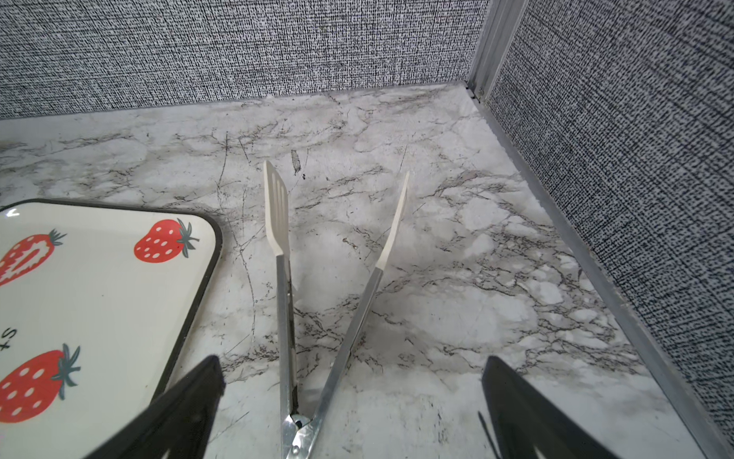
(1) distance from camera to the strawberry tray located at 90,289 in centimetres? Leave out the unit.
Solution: 24.5
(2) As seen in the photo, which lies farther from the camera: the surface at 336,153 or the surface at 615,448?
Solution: surface at 336,153
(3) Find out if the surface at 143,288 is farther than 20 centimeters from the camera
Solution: yes
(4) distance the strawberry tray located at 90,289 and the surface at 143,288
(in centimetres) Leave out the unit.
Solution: 5.2
